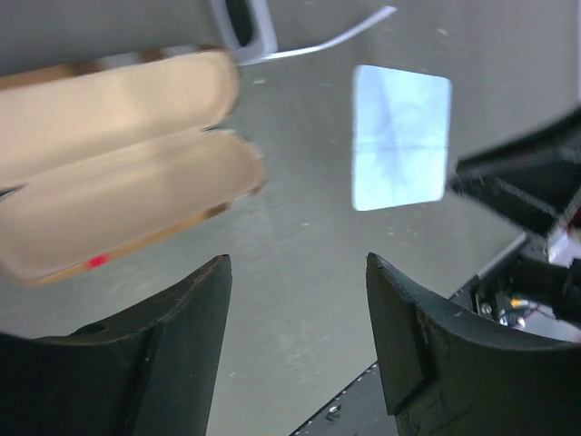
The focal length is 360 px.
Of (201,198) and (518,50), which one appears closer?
(201,198)

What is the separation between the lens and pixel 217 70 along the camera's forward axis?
219mm

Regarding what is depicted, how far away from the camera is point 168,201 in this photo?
9.60 inches

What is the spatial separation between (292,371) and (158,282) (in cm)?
16.0

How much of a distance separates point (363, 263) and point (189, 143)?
21.2 cm

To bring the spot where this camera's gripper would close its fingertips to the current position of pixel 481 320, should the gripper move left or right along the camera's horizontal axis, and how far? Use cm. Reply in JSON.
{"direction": "right", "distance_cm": 4.2}

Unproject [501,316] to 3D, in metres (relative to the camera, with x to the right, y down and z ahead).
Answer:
(0.309, 0.146, 0.525)

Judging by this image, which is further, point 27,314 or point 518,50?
point 518,50

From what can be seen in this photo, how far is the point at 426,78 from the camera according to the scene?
0.37 metres

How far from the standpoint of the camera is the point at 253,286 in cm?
29.9

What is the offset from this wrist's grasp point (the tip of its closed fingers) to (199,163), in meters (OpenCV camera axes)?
(-0.067, -0.057, 0.096)

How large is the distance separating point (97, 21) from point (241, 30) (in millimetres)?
87

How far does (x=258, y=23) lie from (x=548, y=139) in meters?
0.21

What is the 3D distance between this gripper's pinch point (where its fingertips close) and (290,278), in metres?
0.17

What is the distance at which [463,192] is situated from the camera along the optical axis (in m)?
0.27

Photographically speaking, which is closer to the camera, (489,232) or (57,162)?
(57,162)

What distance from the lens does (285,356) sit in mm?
329

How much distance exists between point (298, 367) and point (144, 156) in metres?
0.23

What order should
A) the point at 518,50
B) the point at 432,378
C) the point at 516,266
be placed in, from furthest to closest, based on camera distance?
1. the point at 516,266
2. the point at 518,50
3. the point at 432,378

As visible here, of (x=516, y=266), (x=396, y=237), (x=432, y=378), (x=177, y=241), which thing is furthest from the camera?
(x=516, y=266)

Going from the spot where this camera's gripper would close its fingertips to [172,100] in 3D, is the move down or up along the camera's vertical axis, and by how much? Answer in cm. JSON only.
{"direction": "up", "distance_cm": 9.4}

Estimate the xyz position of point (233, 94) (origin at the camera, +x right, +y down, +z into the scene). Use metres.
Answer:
(-0.042, -0.084, 0.240)

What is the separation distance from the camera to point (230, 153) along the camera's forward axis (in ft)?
0.81

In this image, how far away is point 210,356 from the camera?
0.12 m

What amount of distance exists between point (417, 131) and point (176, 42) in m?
0.26

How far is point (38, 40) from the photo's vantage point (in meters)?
0.20

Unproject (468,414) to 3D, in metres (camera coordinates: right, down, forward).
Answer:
(0.031, 0.035, 0.063)
